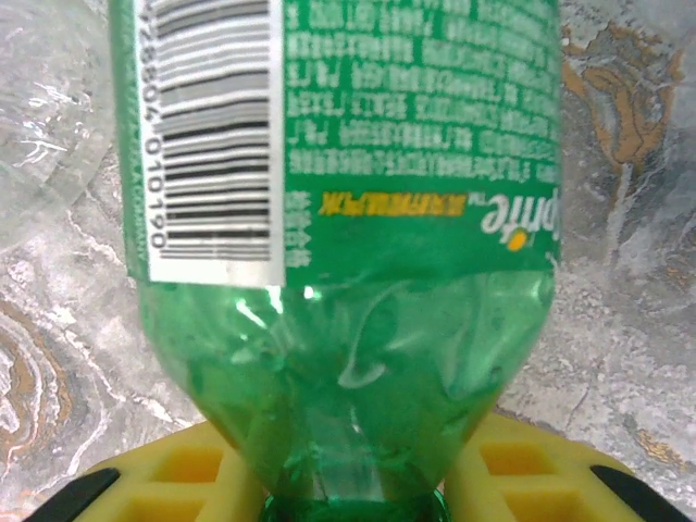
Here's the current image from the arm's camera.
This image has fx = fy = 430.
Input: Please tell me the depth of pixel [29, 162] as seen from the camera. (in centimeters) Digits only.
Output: 10.4
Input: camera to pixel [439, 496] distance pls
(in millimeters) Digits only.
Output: 71
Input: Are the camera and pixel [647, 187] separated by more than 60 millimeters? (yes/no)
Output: Yes.
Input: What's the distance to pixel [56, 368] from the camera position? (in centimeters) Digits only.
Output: 10.6
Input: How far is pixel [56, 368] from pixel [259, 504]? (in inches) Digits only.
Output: 2.9
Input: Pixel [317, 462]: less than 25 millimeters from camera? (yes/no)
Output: No.
